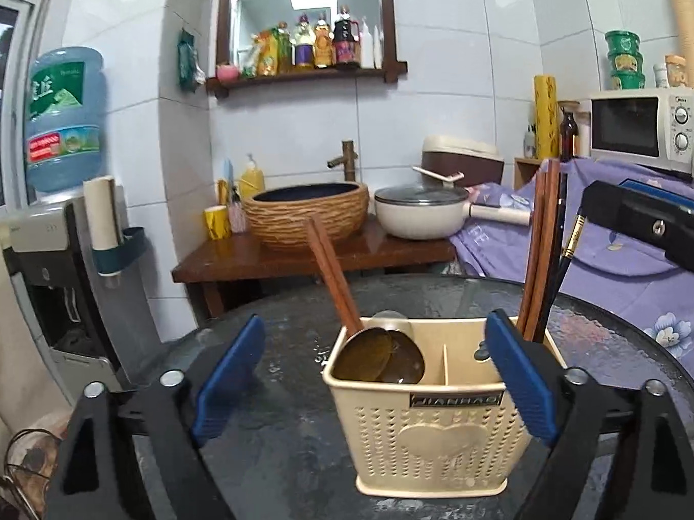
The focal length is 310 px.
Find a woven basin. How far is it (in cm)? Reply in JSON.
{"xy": [278, 214], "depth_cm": 78.5}
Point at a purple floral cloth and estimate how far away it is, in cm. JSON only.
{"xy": [620, 275], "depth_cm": 60.2}
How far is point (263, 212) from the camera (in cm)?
79.9
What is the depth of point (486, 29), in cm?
112.8
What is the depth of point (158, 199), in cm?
73.6
